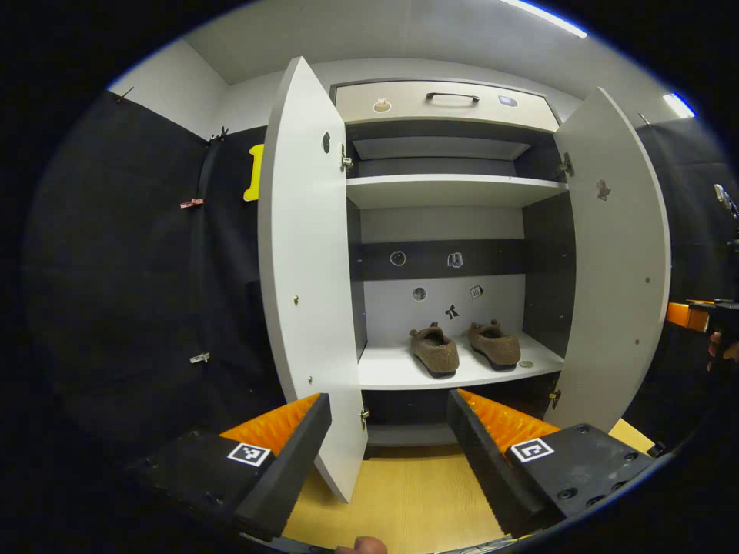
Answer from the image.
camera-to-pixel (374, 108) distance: 16 in
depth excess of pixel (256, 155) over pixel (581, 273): 21 in
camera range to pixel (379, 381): 18 in
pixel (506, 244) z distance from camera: 25 in
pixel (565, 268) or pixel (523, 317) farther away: pixel (523, 317)
